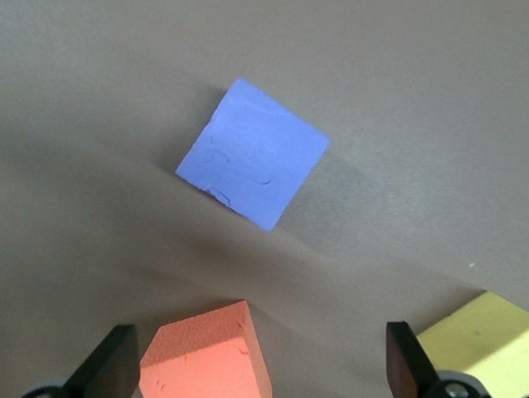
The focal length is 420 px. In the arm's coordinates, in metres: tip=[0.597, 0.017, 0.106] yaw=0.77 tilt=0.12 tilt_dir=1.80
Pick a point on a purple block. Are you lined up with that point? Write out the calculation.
Purple block: at (253, 156)
Going straight down, the gripper lands at: (262, 265)
Error right in the image ≈ -0.004 m
Error up in the image ≈ 0.068 m
Image right, in the arm's axes = (cos(yaw), sin(yaw)) = (cos(0.77), sin(0.77)) = (0.718, 0.696)
Image up, in the arm's axes = (-sin(yaw), cos(yaw)) = (-0.696, 0.718)
Move = error right × image right + error up × image up = -0.004 × (0.718, 0.696) + 0.068 × (-0.696, 0.718) = (-0.050, 0.046) m
Target = tip + move = (0.597, 0.017) + (-0.050, 0.046) = (0.547, 0.063) m
Length of the move = √((-0.050)² + 0.046²) = 0.068 m
Lined up (within 0.02 m)? 0.068 ≥ 0.02, so no
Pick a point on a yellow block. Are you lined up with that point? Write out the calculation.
Yellow block: at (492, 341)
Going straight down, the gripper lands at: (262, 265)
Error right in the image ≈ 0.131 m
Error up in the image ≈ -0.039 m
Image right, in the arm's axes = (cos(yaw), sin(yaw)) = (cos(0.77), sin(0.77)) = (0.718, 0.696)
Image up, in the arm's axes = (-sin(yaw), cos(yaw)) = (-0.696, 0.718)
Move = error right × image right + error up × image up = 0.131 × (0.718, 0.696) + (-0.039) × (-0.696, 0.718) = (0.121, 0.063) m
Target = tip + move = (0.597, 0.017) + (0.121, 0.063) = (0.718, 0.080) m
Length of the move = √(0.121² + 0.063²) = 0.136 m
Lined up (within 0.02 m)? 0.136 ≥ 0.02, so no
